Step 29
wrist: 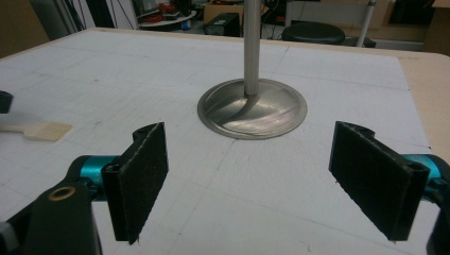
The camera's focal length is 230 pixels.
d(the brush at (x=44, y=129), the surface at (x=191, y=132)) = 19.8 centimeters
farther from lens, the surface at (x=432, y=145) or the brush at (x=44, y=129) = the brush at (x=44, y=129)
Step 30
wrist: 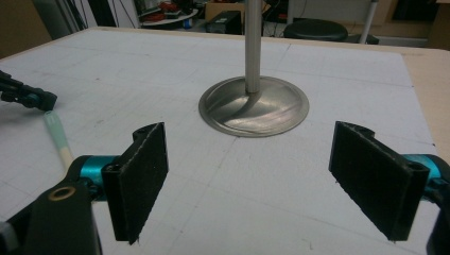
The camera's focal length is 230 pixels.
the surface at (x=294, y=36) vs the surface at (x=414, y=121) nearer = the surface at (x=414, y=121)
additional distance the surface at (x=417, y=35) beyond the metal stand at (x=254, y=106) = 177.6 centimeters
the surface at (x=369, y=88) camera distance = 32.3 centimeters
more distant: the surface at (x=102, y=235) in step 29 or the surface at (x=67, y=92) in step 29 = the surface at (x=67, y=92) in step 29
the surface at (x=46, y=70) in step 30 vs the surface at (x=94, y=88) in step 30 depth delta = 8.0 centimeters
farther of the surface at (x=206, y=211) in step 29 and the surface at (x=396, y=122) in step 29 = the surface at (x=396, y=122) in step 29
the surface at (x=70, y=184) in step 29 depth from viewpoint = 6.3 centimeters
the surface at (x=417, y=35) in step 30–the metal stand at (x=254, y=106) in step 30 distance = 258.7 centimeters
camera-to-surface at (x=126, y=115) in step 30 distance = 31.4 centimeters
